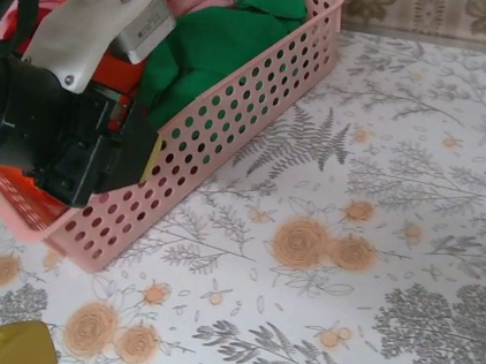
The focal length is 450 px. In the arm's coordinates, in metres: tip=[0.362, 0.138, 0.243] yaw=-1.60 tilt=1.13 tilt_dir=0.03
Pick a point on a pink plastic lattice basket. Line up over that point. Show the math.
Pink plastic lattice basket: at (245, 88)
Going straight down, the gripper lands: below the image
Error right in the image ≈ -0.039 m
Error up in the image ≈ 0.260 m
Image right, in the arm's axes = (cos(yaw), sin(yaw)) = (cos(-1.60), sin(-1.60)) = (-0.029, -1.000)
Image up, in the arm's axes = (-sin(yaw), cos(yaw)) = (1.000, -0.029)
Move = error right × image right + error up × image up = -0.039 × (-0.029, -1.000) + 0.260 × (1.000, -0.029) = (0.261, 0.031) m
New position = tip + move = (0.362, 0.138) + (0.261, 0.031) = (0.623, 0.169) m
Distance to move = √(0.261² + 0.031²) = 0.263 m
Lined up before moving (within 0.02 m)? 0.263 ≥ 0.02, so no
